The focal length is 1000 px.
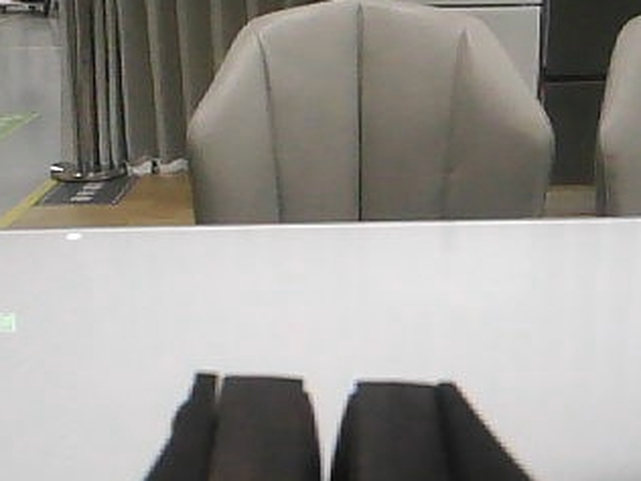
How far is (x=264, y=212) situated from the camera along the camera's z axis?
1214 millimetres

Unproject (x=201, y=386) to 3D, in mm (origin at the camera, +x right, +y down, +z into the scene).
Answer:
(-14, 17, 118)

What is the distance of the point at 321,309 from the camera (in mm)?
739

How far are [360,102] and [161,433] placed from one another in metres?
0.77

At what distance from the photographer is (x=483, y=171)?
47.88 inches

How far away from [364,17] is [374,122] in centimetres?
13.6

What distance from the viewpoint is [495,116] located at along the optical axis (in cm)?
120.2

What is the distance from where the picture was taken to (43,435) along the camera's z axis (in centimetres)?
56.7

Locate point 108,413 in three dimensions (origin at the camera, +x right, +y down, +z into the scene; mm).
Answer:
(-123, 100, 589)

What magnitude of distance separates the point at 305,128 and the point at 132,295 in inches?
20.44

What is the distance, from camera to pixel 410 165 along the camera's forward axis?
1.26 metres

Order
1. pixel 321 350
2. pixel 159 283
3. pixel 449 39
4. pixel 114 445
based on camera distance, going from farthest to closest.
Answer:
pixel 449 39 → pixel 159 283 → pixel 321 350 → pixel 114 445

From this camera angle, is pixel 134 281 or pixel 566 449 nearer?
pixel 566 449

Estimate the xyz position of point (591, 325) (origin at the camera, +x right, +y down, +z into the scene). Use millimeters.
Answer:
(189, 59, 696)

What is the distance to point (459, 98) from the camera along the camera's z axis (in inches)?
48.55

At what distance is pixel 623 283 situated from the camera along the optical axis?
776 millimetres

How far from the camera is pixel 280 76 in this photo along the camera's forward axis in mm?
1229

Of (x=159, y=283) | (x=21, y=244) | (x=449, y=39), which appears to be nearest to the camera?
(x=159, y=283)

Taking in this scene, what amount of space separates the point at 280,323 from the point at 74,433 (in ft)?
0.62

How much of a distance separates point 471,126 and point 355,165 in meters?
0.15

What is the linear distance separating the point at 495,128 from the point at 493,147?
0.073 feet

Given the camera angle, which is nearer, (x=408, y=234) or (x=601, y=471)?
(x=601, y=471)

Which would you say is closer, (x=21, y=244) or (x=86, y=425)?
(x=86, y=425)
